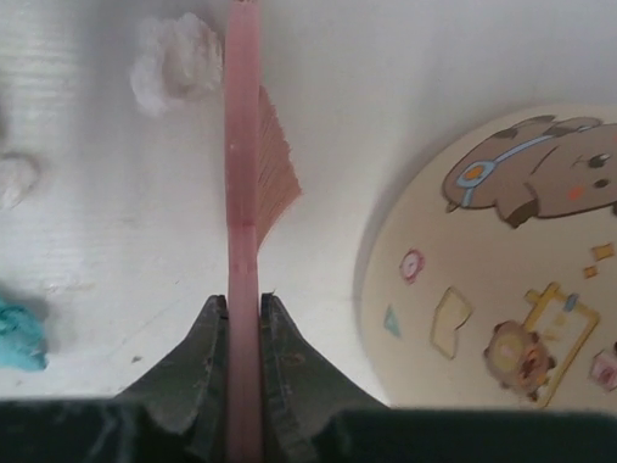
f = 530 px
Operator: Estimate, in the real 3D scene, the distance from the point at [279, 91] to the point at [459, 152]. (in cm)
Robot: Roughly 9.7 centimeters in a straight line.
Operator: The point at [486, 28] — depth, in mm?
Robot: The depth is 277 millimeters.
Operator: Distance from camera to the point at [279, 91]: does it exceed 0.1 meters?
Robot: yep
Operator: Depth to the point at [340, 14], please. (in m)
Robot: The point at [340, 14] sits about 0.245 meters away.
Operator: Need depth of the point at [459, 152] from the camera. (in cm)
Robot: Somewhere near 27.4 centimeters.
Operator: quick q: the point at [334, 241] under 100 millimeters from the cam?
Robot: nope
